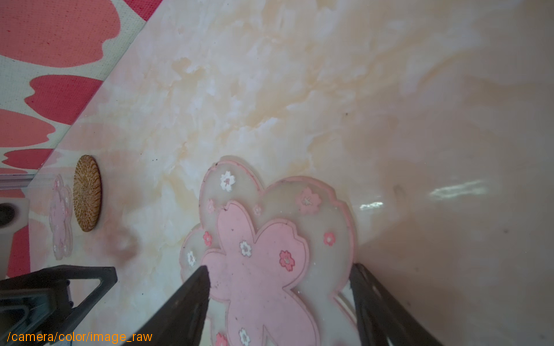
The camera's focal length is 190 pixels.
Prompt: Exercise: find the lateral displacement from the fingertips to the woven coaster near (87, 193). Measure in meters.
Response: left: 0.28 m

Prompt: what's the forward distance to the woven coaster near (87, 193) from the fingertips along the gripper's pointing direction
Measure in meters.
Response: approximately 0.18 m

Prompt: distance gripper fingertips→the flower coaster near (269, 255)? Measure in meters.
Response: approximately 0.03 m

